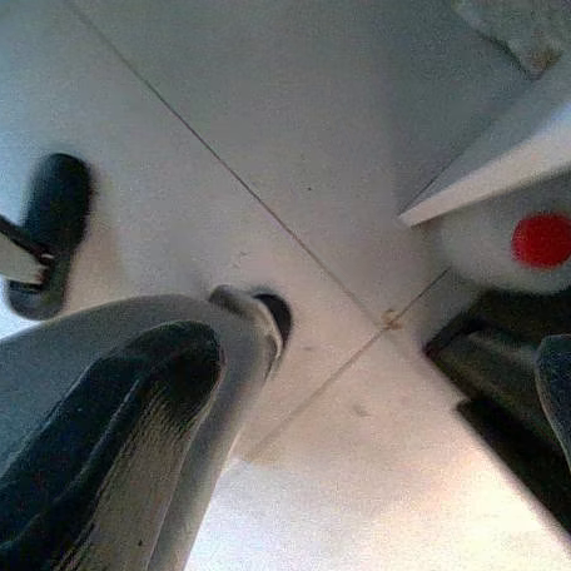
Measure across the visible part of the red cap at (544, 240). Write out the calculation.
True size ≈ 4.3 cm
Edge pixels: (544, 212), (544, 268)
Size in pixels = 268 − 212 = 56 px
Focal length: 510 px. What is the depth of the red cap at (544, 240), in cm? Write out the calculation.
Depth = focal length × true size ÷ size in pixels = 510 × 4.3 ÷ 56 = 39.2 cm
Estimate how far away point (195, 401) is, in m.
0.094
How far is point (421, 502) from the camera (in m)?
0.647
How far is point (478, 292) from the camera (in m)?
0.602
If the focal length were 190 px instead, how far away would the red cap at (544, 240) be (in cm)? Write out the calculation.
Depth = focal length × true size ÷ size in pixels = 190 × 4.3 ÷ 56 = 14.6 cm
